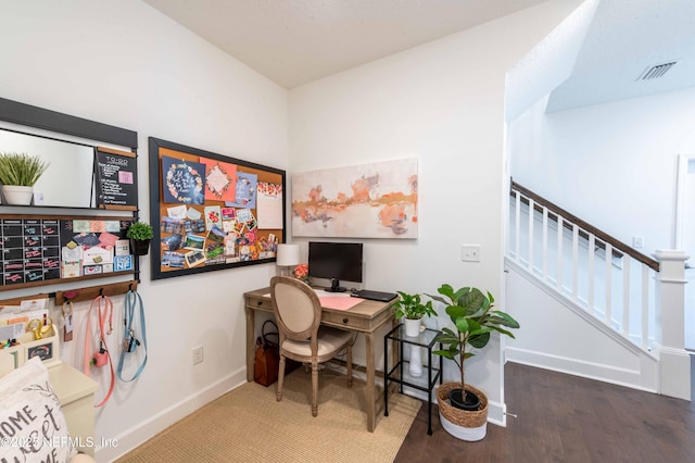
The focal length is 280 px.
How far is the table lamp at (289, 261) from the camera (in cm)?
249.6
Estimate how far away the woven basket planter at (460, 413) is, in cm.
171.6
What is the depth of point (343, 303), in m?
2.074
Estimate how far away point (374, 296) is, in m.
2.152
